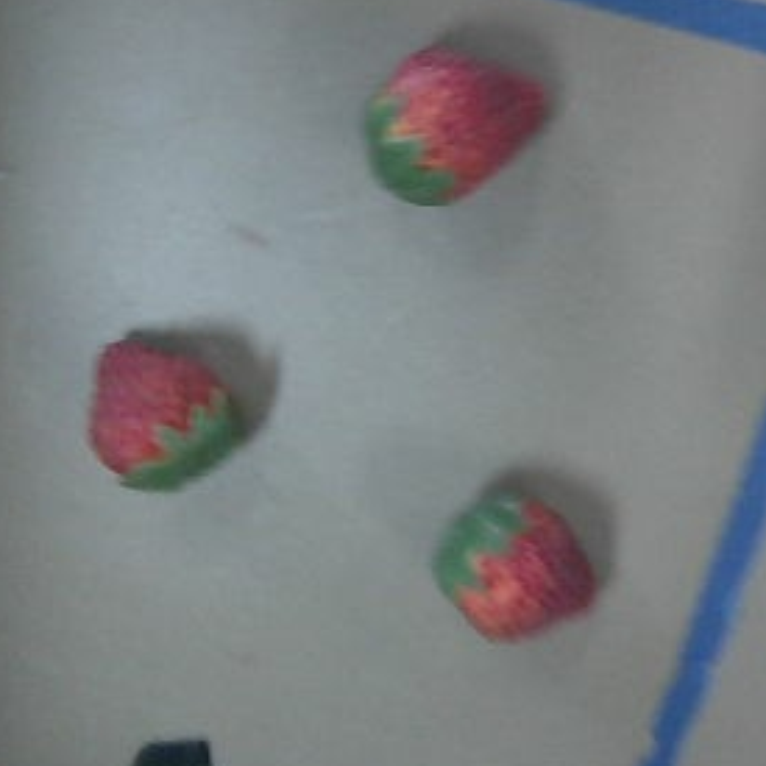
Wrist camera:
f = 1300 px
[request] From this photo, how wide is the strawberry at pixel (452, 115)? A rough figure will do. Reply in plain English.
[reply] From the image, the width of the strawberry at pixel (452, 115) is estimated at 32 mm.
